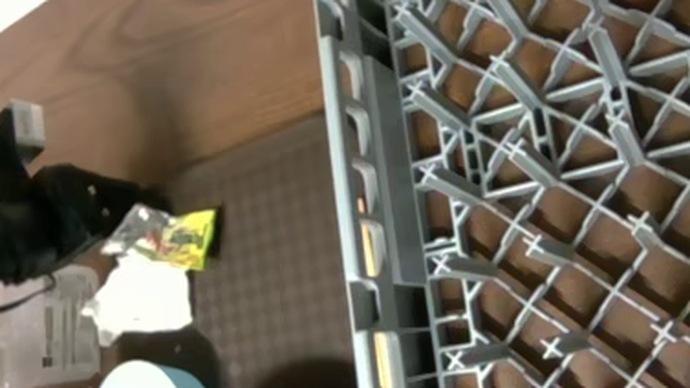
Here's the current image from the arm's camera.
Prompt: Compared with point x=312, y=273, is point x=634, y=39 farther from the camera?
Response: no

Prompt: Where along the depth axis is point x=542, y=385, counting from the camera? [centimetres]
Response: 35.9 cm

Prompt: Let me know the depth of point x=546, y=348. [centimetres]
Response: 36.8 cm

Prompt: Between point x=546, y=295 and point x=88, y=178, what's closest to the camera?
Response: point x=546, y=295

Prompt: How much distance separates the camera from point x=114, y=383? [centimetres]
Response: 52.1 cm

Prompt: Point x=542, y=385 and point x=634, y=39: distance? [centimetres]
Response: 22.7 cm

